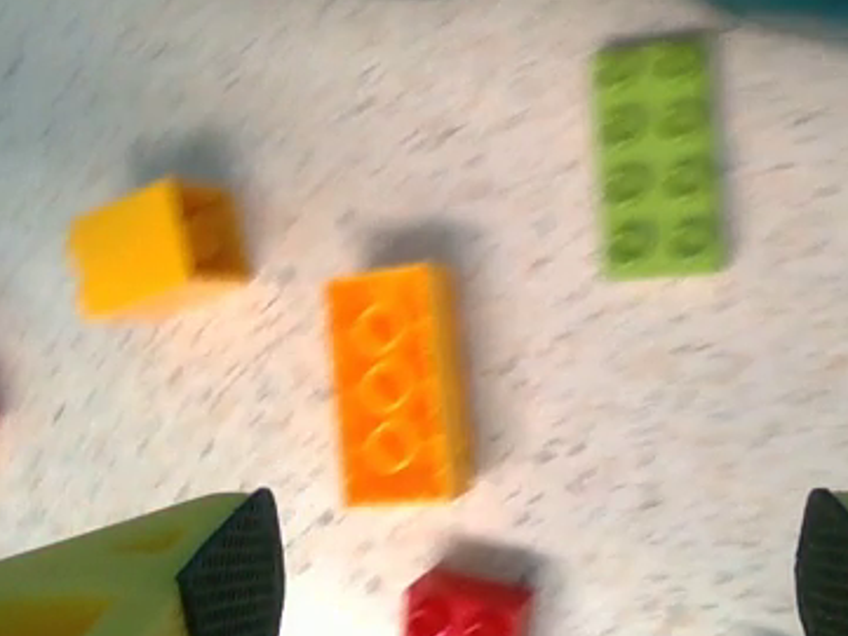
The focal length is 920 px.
Which side edge, left or right, could the green oblong brick at pixel (661,153) reach with the shorter sideways trip?
right
Suppose a hand presses on the camera-view right side of the small yellow brick at pixel (156,242) and shoves it sideways; will the small yellow brick at pixel (156,242) go toward the gripper or away from the gripper?
away from the gripper
In top-left-origin pixel coordinates, would checking whether the y of the small yellow brick at pixel (156,242) is below the y of the orange oblong brick at pixel (398,383) numerically return true?
yes
Compared with the small yellow brick at pixel (156,242), which side edge of the frame is the orange oblong brick at pixel (398,383) closer to, right or left?
right
Where would the green oblong brick at pixel (661,153) land, top or bottom, once the image is given a quarter-turn clockwise?
bottom
